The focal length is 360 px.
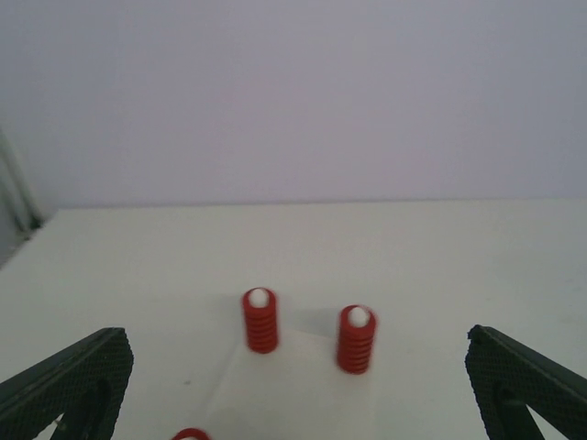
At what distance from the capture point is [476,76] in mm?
454

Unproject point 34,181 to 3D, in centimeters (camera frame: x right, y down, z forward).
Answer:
(-38.7, -6.3, 53.4)

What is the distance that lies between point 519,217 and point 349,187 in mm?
244

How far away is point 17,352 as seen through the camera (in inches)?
12.92

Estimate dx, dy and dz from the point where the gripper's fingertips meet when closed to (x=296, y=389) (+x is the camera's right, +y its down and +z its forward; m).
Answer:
(0.003, 0.098, 0.191)

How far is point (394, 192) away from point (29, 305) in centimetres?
48.7

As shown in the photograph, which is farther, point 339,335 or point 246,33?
point 246,33

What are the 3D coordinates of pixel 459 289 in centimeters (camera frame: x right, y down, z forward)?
(18.3, 7.1, 39.1)

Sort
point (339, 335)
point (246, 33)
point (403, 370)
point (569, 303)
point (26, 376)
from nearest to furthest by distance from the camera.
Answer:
point (26, 376) < point (339, 335) < point (403, 370) < point (569, 303) < point (246, 33)

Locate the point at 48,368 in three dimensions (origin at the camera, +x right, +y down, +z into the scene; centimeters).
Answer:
(-4.7, 2.8, 6.9)

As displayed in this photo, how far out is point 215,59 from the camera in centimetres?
44.2

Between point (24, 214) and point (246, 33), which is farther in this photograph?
point (24, 214)

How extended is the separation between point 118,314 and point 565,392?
15.06 inches

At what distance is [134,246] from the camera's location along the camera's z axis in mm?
463

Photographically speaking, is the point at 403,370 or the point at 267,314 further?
the point at 403,370

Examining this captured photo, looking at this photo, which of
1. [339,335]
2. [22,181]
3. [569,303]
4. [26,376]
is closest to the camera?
[26,376]

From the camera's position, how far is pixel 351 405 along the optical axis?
27.7 cm

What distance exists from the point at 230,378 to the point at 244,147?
0.316 metres

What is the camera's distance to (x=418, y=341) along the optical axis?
334mm

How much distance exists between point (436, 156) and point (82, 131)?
1.636ft

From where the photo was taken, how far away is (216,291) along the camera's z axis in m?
0.391

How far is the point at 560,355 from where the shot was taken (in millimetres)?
320

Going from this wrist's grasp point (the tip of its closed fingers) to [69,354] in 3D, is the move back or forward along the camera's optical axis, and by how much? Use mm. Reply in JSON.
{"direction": "back", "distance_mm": 21}

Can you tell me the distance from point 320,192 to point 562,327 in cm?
33.4

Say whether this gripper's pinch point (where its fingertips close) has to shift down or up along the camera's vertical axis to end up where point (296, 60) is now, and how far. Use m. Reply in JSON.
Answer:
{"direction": "up", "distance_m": 0.237}

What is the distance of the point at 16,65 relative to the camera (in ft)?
1.457

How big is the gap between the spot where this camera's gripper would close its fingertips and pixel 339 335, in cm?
20.0
